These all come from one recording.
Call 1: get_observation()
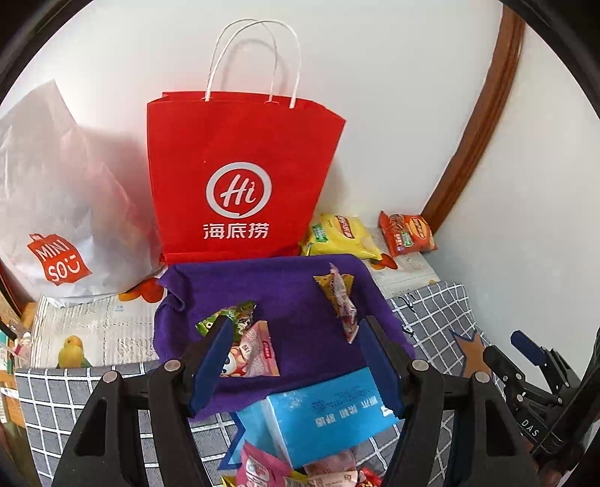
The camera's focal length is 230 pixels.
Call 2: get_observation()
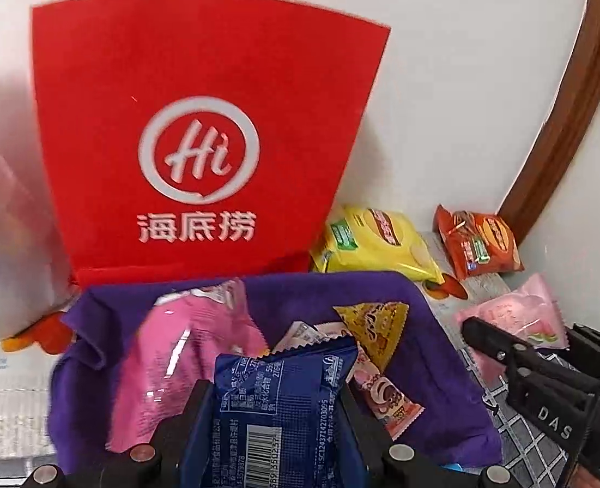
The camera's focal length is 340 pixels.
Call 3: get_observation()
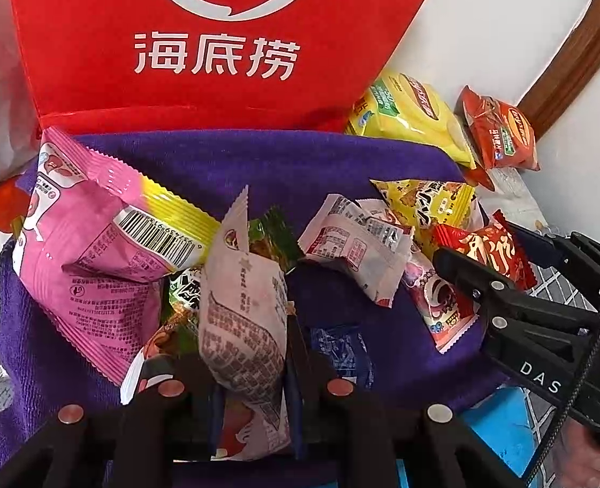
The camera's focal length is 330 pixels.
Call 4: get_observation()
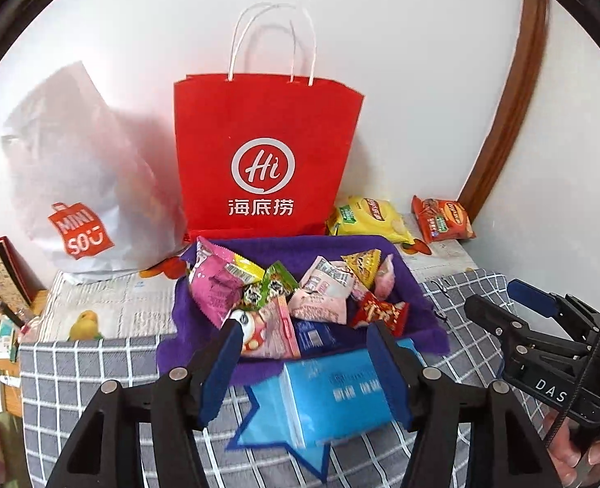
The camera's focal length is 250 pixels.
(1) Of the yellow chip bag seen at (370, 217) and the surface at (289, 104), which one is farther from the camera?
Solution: I think the yellow chip bag seen at (370, 217).
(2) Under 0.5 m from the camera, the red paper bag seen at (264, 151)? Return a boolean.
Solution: true
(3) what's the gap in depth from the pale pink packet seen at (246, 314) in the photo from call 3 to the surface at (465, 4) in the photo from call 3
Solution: I'd say 0.19 m.
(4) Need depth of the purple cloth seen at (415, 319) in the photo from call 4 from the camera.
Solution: I'd say 0.33 m.
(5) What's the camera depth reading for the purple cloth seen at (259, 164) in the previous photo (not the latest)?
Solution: Estimated at 0.22 m.
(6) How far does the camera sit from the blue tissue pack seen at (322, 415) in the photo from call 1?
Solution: Around 0.20 m.
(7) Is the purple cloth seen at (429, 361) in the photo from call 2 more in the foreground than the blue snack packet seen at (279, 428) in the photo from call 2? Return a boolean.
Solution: false
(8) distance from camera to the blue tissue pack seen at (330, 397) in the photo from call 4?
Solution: Around 0.20 m.
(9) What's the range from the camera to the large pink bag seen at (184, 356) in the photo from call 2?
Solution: Around 0.15 m.
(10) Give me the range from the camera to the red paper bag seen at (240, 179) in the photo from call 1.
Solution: I'd say 0.26 m.
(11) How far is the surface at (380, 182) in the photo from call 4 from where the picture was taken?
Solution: Around 0.52 m.
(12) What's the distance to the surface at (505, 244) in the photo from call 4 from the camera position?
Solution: Approximately 0.50 m.
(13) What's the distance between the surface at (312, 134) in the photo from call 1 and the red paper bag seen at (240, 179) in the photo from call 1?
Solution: About 0.10 m.
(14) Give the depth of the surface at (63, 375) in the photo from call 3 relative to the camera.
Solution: About 0.11 m from the camera.
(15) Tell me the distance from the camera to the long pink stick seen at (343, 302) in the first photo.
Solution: The long pink stick seen at (343, 302) in the first photo sits about 0.31 m away.
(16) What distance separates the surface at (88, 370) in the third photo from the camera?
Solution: That's 0.12 m.
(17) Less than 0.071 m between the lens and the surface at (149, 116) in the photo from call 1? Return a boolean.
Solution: false
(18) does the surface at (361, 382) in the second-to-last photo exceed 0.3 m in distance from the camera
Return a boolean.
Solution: false
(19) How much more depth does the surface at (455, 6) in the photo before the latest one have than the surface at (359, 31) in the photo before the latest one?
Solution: About 0.11 m.
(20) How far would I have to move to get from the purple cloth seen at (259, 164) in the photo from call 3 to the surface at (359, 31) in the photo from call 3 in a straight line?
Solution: Close to 0.11 m.
